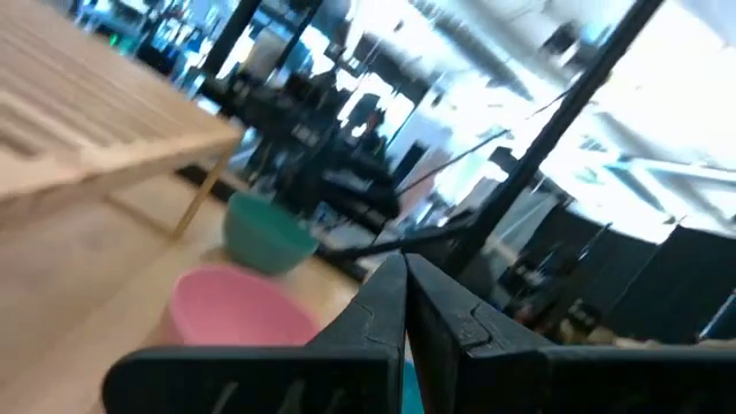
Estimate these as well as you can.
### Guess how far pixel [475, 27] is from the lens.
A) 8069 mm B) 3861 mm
B

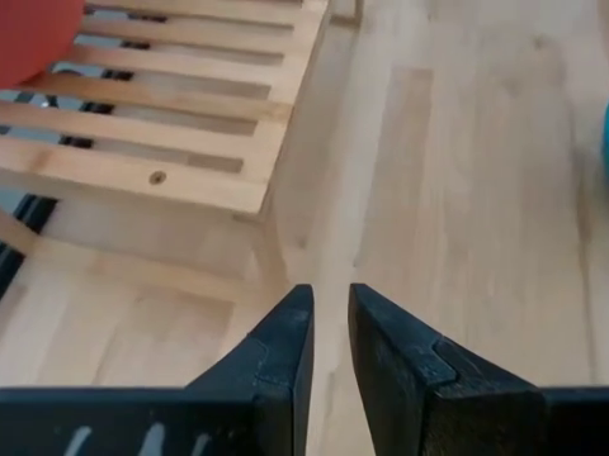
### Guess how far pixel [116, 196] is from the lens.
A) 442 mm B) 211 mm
B

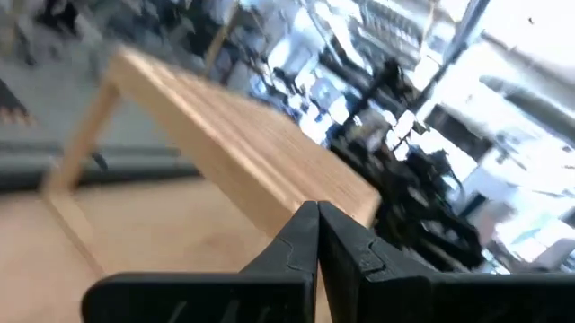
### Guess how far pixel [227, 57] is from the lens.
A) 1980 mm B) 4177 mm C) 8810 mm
B

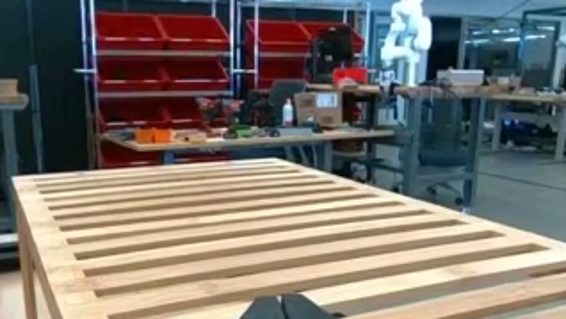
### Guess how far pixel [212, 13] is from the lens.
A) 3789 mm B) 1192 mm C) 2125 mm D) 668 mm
A

